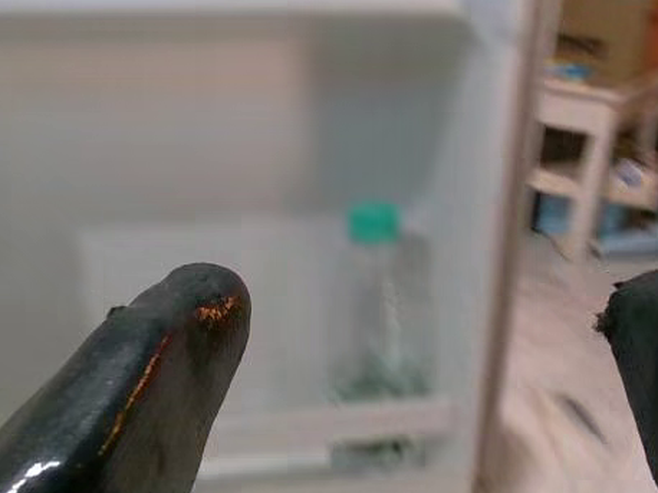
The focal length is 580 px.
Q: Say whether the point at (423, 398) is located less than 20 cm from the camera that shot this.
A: No.
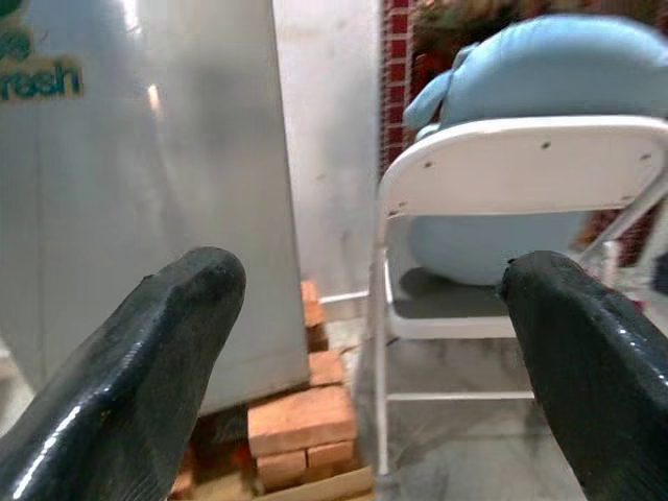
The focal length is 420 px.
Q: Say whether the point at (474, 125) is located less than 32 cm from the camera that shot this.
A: No.
